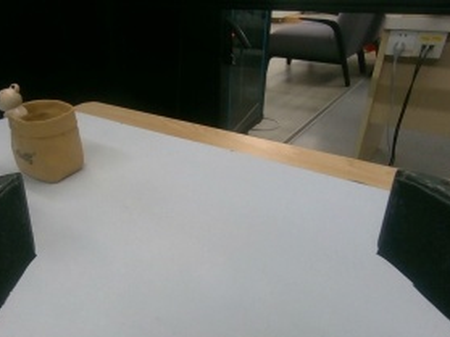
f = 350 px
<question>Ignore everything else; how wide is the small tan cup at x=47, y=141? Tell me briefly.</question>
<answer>The physical width of the small tan cup at x=47, y=141 comes out to 0.076 m.</answer>
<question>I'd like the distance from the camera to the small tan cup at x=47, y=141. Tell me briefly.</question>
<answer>In camera coordinates, the small tan cup at x=47, y=141 has a depth of 0.382 m.</answer>
